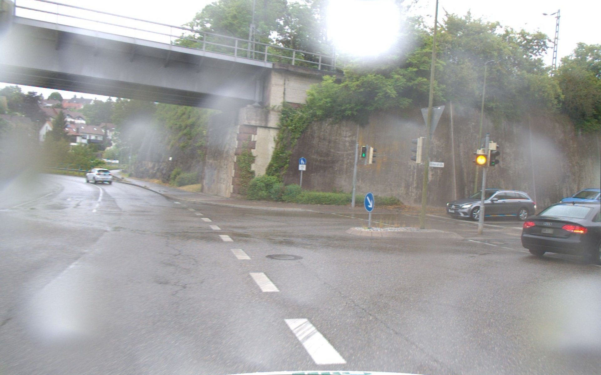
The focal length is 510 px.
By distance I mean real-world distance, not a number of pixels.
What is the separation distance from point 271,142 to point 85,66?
37.4 ft

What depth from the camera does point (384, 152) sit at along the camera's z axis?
29.3m

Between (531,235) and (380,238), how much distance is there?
4553 millimetres

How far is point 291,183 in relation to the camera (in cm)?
3084

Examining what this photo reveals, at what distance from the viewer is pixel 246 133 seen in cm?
3109

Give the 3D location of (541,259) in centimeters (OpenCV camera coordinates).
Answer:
(564, 170, 1204)

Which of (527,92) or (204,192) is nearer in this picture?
(527,92)

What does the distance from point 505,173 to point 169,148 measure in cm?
3424

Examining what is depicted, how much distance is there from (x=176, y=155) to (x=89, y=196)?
55.5ft

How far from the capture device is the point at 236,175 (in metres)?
31.2

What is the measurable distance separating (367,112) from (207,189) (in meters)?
14.1

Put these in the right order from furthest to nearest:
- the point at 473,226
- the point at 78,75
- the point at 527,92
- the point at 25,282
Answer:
the point at 527,92 → the point at 78,75 → the point at 473,226 → the point at 25,282

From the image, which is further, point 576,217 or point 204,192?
point 204,192

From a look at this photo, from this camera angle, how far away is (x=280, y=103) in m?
31.8

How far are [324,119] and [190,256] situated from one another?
2110 cm

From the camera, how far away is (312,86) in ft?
107

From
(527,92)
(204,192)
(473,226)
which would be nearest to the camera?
(473,226)

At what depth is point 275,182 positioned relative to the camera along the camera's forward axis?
2992cm

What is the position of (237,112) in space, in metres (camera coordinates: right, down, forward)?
(-4.38, -4.40, 32.54)

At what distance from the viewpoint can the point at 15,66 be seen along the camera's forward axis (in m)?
26.7

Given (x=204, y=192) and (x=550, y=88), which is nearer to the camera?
(x=550, y=88)

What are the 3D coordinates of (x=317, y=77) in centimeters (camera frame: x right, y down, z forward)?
(78, -659, 3261)

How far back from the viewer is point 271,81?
31.6 m
